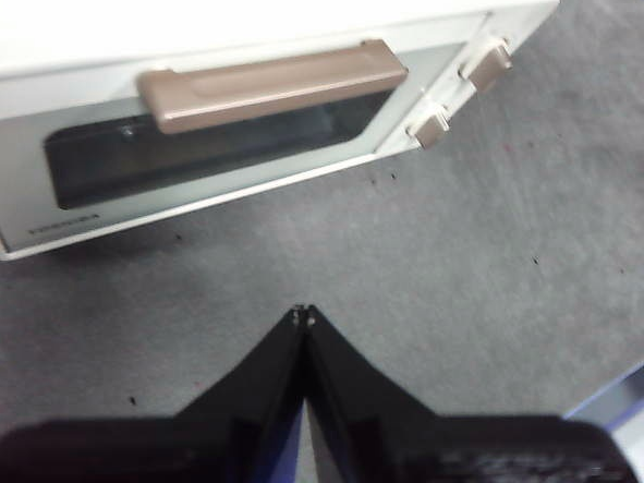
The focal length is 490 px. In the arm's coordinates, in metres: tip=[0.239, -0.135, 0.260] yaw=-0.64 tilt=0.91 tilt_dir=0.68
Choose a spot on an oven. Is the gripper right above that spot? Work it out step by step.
Oven: at (220, 25)
Where the gripper would land: (194, 443)
Error right in the image: about -0.027 m (measured parallel to the ground, though from here the point appears right of the landing spot)
Error up in the image: about 0.149 m
Image right, in the arm's axes = (cos(yaw), sin(yaw)) = (cos(-0.64), sin(-0.64)) = (0.802, -0.597)
Image up, in the arm's axes = (-sin(yaw), cos(yaw)) = (0.597, 0.802)
Move = error right * image right + error up * image up = -0.027 * (0.802, -0.597) + 0.149 * (0.597, 0.802) = (0.067, 0.136) m
Goal = tip + move = (0.239, -0.135) + (0.067, 0.136) = (0.306, 0.001) m
Distance to move = sqrt(0.067^2 + 0.136^2) = 0.152 m
Lined up (within 0.02 m)? 0.152 >= 0.02, so no
